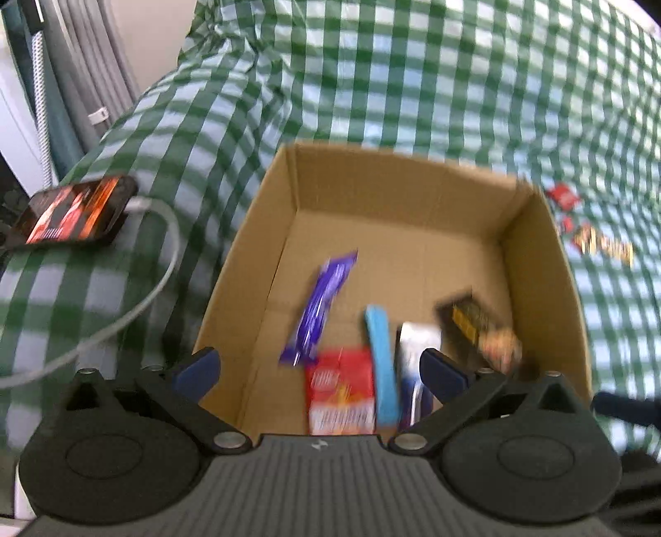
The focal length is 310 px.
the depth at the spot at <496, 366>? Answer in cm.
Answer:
about 22 centimeters
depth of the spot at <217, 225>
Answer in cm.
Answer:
about 34 centimeters
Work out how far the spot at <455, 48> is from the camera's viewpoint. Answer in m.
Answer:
about 0.39 meters
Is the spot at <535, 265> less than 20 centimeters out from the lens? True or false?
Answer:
false
